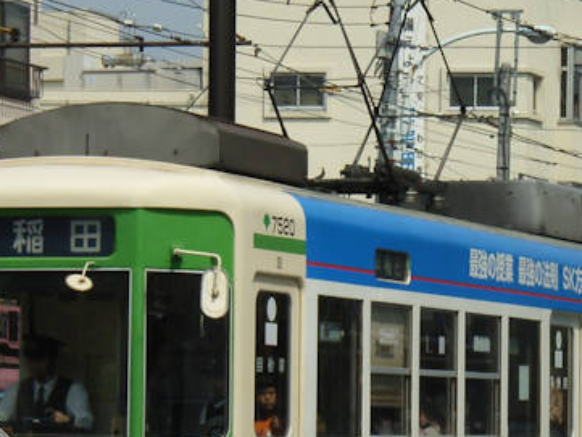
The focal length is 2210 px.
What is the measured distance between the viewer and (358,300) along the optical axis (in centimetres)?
1440

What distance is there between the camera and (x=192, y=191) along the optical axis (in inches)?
510

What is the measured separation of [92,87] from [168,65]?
10.7 feet

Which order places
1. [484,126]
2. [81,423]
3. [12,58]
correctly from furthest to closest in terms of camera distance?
[484,126], [12,58], [81,423]

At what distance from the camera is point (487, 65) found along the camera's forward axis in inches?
2465

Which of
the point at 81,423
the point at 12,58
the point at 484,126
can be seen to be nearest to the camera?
the point at 81,423

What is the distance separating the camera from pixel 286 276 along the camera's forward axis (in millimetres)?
13524

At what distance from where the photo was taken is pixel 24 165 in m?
13.4

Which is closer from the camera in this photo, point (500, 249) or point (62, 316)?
point (62, 316)

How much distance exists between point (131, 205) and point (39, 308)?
2.68 ft

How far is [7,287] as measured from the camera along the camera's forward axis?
13.0 metres

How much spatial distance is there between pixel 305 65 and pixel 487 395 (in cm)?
4912

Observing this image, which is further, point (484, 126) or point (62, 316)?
point (484, 126)

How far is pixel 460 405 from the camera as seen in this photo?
15949mm

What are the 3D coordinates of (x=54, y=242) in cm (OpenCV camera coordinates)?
(-138, 14, 1295)

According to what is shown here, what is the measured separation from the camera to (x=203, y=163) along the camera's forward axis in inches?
538

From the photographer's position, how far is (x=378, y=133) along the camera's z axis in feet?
55.6

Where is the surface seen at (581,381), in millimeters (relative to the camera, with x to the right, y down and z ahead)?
(2408, 1351, 18296)

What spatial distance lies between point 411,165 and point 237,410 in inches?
1124

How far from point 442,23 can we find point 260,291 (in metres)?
51.1

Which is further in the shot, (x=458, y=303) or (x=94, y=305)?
(x=458, y=303)

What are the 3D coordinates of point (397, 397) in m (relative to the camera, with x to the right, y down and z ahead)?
(0.72, 1.21, 14.97)

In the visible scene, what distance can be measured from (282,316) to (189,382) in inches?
37.6
